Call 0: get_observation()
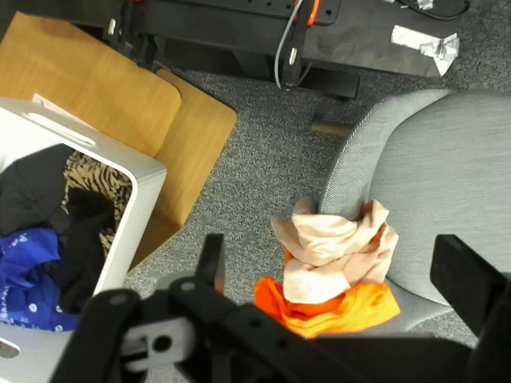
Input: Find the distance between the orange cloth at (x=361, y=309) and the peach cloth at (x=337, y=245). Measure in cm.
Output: ~8.1 cm
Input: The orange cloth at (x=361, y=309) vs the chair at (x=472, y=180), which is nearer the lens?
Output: the orange cloth
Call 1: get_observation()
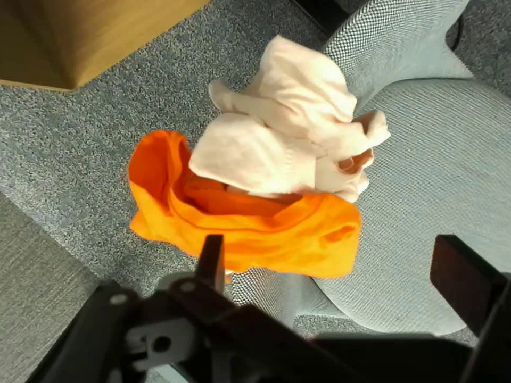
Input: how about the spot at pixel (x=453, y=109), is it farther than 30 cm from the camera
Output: yes
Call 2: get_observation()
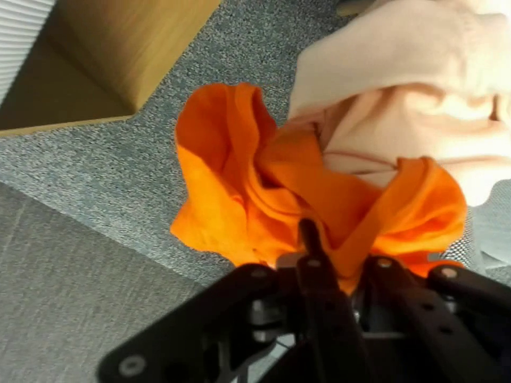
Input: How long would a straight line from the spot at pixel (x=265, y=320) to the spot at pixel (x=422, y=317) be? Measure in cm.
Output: ~4.7 cm
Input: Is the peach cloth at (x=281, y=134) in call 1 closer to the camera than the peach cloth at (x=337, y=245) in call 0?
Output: yes
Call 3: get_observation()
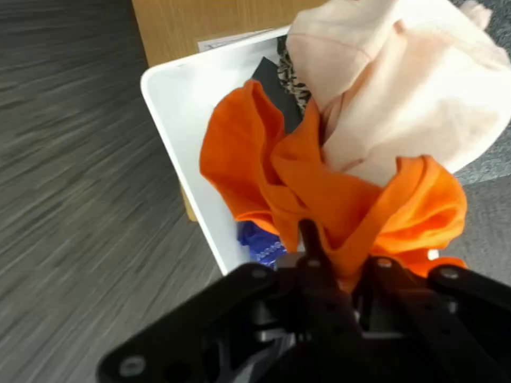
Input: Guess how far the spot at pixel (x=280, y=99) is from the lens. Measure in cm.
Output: ~54.0 cm
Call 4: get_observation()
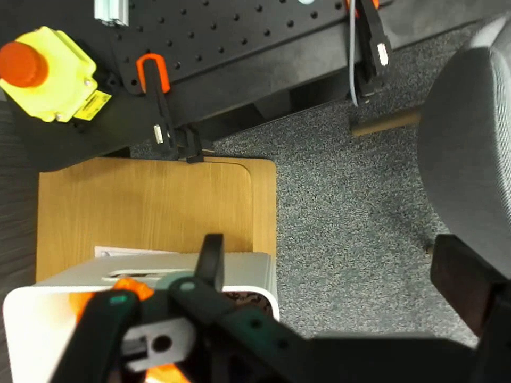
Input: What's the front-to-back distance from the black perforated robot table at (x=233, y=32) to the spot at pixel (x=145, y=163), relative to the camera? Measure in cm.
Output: ~13.7 cm
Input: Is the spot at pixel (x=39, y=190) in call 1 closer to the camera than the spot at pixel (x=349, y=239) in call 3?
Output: no
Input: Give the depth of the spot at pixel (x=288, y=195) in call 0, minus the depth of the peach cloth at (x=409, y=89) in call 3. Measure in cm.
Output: 114.3 cm
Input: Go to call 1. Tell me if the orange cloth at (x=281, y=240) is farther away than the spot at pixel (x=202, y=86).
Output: no
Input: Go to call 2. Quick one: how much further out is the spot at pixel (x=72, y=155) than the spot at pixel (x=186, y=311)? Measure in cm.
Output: ~95.8 cm
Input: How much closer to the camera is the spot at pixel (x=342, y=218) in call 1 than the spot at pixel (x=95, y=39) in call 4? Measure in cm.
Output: 17.3 cm
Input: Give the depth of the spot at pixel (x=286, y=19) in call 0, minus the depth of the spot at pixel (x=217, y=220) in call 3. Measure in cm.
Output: -9.5 cm
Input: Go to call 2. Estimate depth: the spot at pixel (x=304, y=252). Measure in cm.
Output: ~14.0 cm
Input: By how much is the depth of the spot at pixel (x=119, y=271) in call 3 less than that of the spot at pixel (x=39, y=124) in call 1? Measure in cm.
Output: 38.7 cm
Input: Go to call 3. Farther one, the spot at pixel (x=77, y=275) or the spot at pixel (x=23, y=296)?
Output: the spot at pixel (x=77, y=275)
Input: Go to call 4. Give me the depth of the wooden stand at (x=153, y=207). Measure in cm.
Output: ~55.3 cm
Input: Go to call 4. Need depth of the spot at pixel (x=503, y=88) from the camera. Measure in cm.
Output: ~38.5 cm
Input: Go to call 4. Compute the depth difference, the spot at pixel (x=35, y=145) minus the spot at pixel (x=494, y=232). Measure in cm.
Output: ~6.6 cm
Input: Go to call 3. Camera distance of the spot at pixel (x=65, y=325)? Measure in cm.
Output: ~55.1 cm
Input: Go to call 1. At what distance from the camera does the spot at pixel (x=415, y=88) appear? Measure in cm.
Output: ~62.0 cm
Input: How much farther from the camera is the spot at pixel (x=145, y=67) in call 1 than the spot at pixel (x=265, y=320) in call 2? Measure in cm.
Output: 91.6 cm
